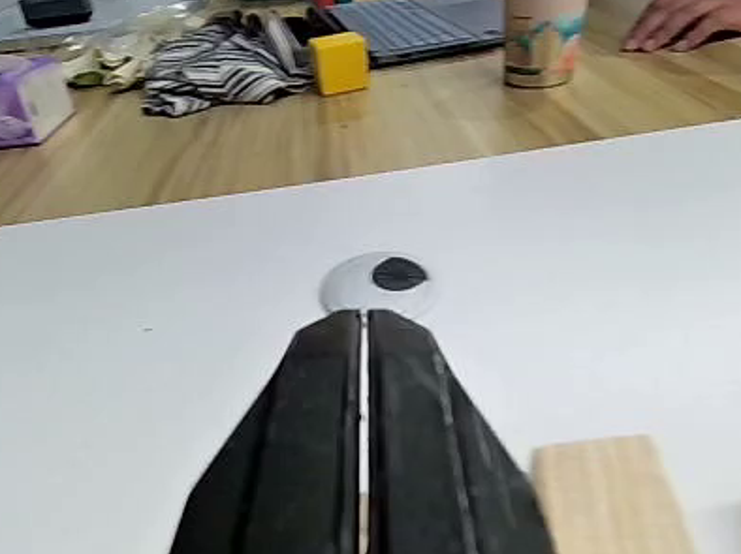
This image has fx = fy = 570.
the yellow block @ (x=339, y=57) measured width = 51 millimeters
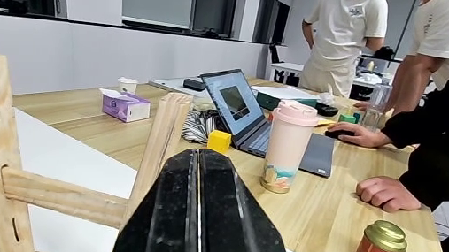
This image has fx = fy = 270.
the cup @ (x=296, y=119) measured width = 66 millimeters
